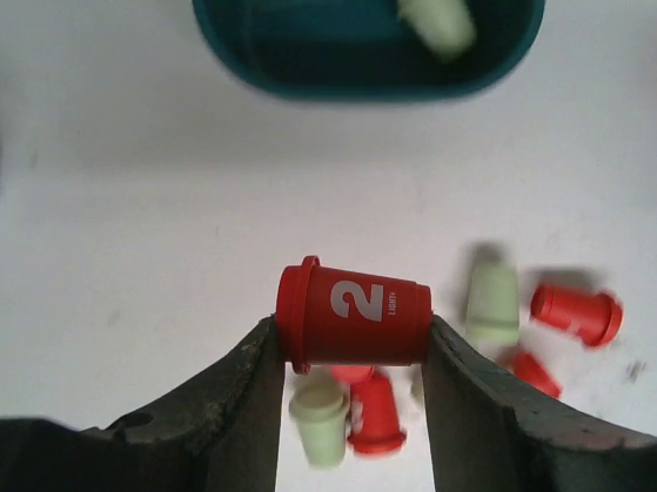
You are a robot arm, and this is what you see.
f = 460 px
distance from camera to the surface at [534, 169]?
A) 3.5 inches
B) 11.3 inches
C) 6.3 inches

B)

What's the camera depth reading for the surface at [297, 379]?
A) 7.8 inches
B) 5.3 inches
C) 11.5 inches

C)

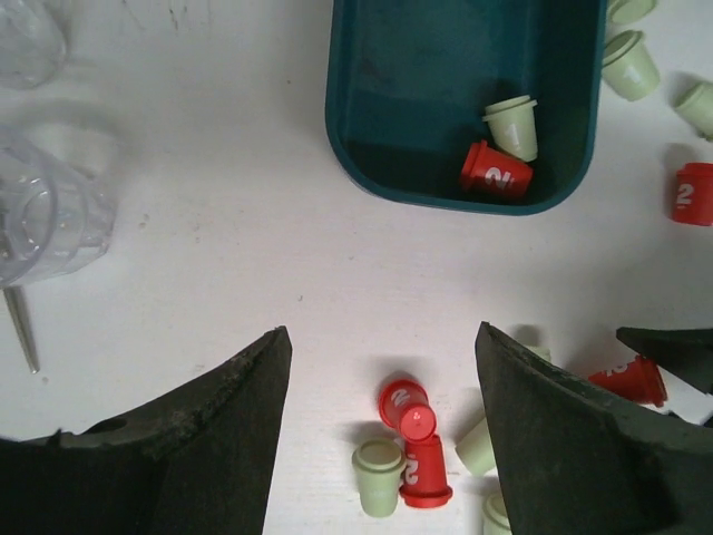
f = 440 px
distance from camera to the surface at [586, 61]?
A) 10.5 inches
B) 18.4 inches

A)

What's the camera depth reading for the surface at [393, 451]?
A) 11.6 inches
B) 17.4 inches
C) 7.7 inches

A)

